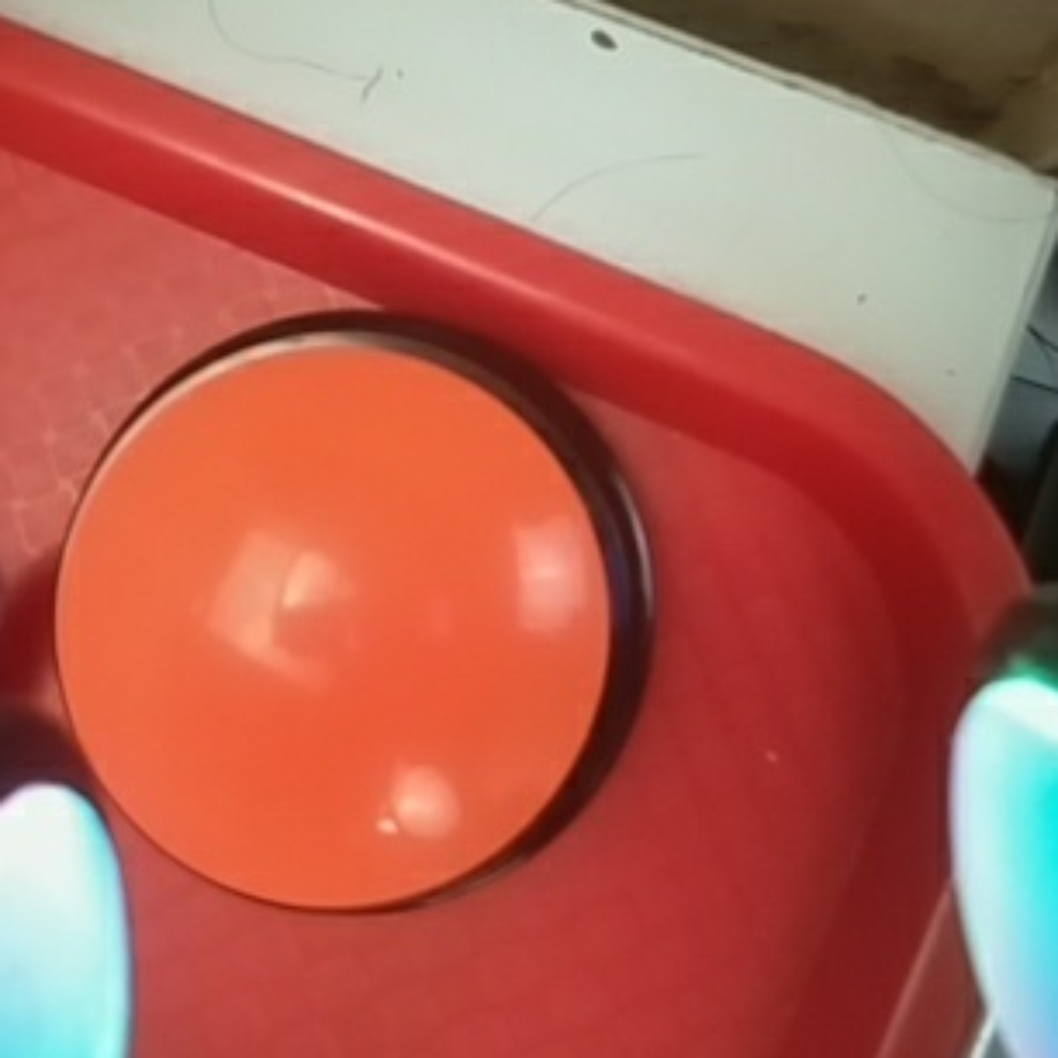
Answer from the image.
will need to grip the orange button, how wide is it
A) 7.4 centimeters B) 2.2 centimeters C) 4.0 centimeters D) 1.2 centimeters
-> A
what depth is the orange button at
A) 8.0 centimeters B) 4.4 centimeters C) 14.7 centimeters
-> C
